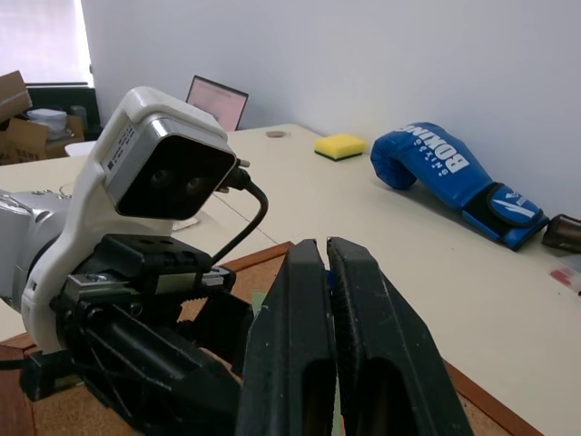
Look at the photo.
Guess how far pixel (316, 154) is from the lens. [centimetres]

The depth is 75.3 cm.

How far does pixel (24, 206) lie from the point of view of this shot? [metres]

Looks like 0.155 m.

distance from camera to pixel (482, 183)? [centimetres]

Its depth is about 53.0 cm.

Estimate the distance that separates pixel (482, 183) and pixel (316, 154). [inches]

They're about 13.0 in apart.

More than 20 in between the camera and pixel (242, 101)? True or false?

True.

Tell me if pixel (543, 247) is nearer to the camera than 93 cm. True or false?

True.

